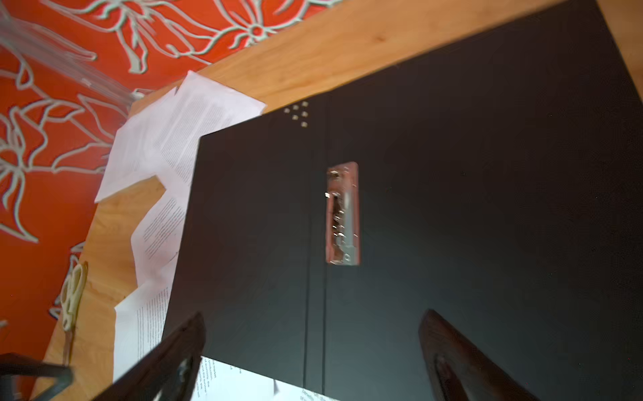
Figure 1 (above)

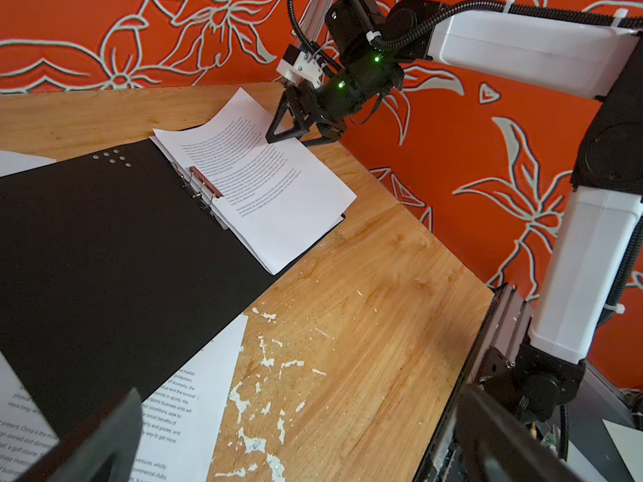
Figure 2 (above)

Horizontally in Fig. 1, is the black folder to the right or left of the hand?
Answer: Right
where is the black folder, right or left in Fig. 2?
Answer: Left
